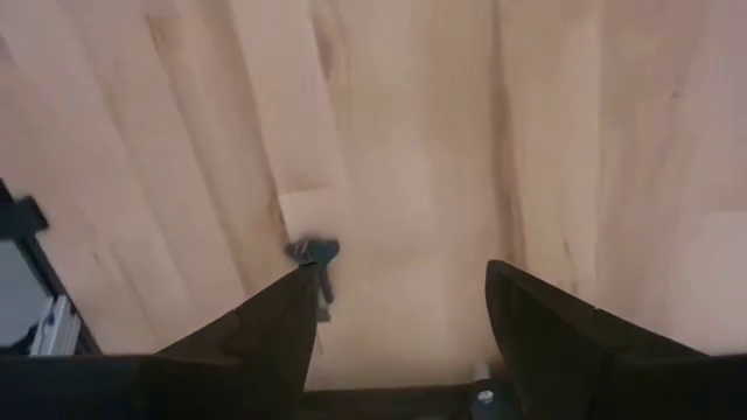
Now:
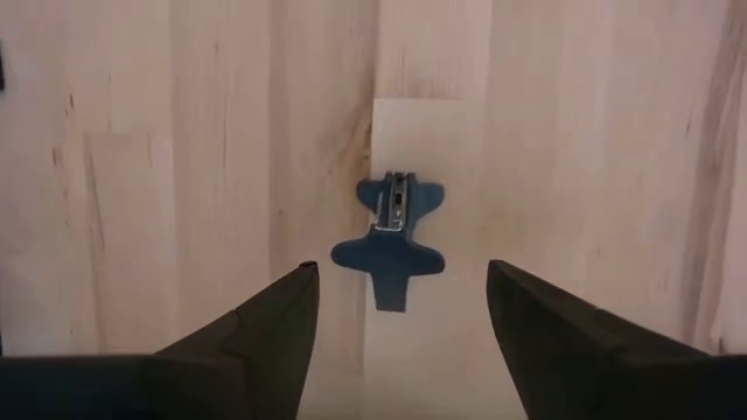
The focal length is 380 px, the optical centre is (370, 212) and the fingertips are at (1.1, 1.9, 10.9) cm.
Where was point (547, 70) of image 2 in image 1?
[381, 161]
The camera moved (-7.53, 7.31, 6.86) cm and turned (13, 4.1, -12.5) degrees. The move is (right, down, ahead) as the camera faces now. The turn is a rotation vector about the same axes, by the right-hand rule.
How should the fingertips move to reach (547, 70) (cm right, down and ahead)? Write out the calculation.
Match in image 1: (381, 161)
Lens distortion: small
With the camera's turn undone = (381, 161) rotated by (-13, -4.1, 12.5) degrees = (355, 248)
Shift in x = 355 - 547 = -192 px
Pixels from centre = 355 - 370 = -15 px
Depth = (focal length * move right - pixels from centre * move ahead) / shift = (380 * (-7.53) - (-15) * 6.86) / (-192) = (-2861.4 - (-102.9)) / (-192) = -2758.5 / (-192) = 14.4 cm
Right of the camera = (x - centre x) * depth / focal length = (547 - 370) * 14.4 / 380 = 6.7 cm
Down from the camera = (y - centre y) * depth / focal length = (70 - 212) * 14.4 / 380 = -5.4 cm
Offset = (right, down, depth) - fingertips = (6.7, -5.4, 14.4) - (1.1, 1.9, 10.9) = (5.6, -7.3, 3.5) cm
Between the fingers? no
